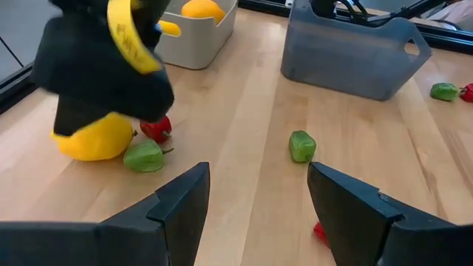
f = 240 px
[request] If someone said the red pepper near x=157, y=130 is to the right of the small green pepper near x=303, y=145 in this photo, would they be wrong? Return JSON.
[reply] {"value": "yes"}
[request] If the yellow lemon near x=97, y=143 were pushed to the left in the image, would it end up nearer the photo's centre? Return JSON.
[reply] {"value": "no"}
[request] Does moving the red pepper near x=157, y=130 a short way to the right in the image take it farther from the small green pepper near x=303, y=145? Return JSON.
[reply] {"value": "no"}
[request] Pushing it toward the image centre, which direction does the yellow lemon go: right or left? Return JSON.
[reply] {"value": "right"}
